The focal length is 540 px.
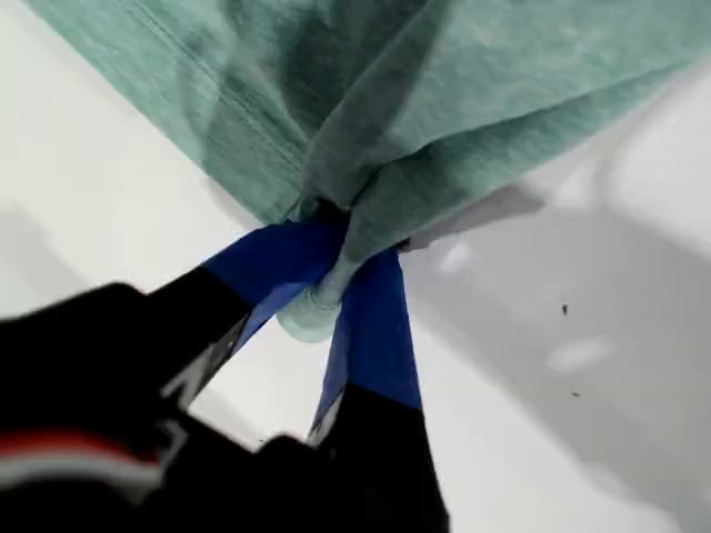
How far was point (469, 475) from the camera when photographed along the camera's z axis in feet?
0.63

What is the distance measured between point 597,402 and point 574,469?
0.099 ft

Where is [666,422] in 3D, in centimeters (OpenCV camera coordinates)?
(8.5, 4.2, 14.9)

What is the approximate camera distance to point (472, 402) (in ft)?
0.57

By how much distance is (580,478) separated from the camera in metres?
0.17

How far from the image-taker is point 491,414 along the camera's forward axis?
0.17 m

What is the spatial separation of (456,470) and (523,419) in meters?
0.04

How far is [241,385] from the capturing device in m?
0.23

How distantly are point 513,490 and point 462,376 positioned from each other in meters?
0.05

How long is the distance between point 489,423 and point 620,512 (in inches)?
1.93

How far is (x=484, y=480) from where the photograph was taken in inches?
7.53

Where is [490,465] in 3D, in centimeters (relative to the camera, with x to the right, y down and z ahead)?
(4.7, 6.8, 18.6)

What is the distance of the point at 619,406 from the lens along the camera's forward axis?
5.99 inches

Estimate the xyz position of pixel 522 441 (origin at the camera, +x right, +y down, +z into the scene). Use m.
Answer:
(0.054, 0.055, 0.174)

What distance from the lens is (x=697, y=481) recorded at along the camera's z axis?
156 mm

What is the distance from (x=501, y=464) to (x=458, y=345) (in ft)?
0.16

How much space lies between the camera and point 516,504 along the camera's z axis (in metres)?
0.19
